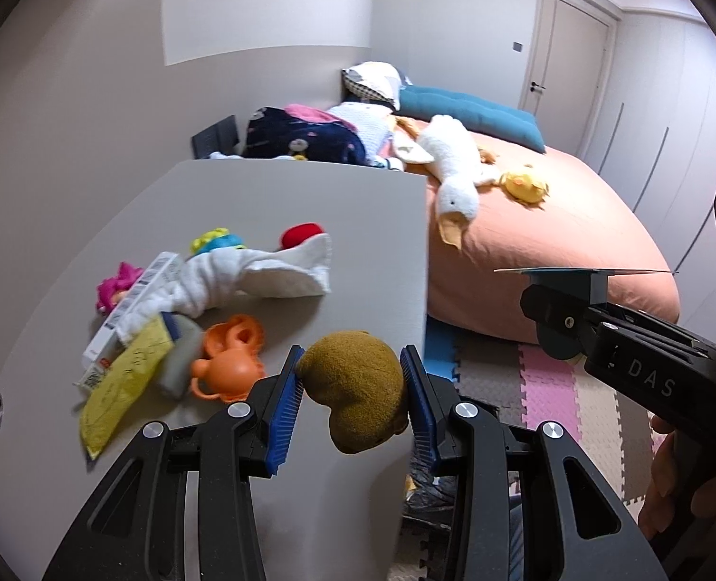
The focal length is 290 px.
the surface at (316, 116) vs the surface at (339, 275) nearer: surface at (339, 275)
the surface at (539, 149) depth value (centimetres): 156.7
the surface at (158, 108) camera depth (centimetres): 37.3
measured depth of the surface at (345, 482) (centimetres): 16.2
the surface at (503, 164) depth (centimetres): 125.3
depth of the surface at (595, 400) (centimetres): 90.1
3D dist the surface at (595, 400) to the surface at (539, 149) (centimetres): 161.6
